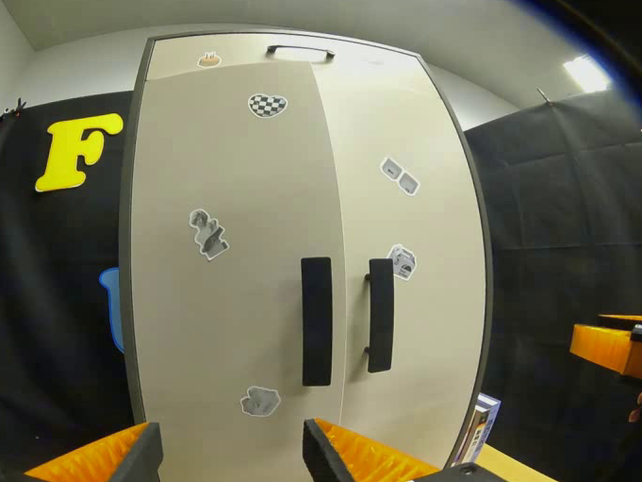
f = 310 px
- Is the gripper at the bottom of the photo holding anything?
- No, its fingers are open and nothing is held between them.
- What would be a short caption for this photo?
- Gripper facing a beige cabinet with stickers
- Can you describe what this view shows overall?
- A pale beige cabinet with dark edges and black handles fills the middle of the view, with several stickers on its doors. Black sheeting hangs on both sides, with a yellow letter F on the left. Orange and black gripper fingers show along the bottom edge.
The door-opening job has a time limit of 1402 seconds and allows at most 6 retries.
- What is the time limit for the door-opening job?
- The time limit is 1402 seconds.
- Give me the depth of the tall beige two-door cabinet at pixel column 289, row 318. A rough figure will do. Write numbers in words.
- thirty-two centimetres
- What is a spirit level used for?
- A spirit level is used to check whether a surface is perfectly horizontal or vertical.
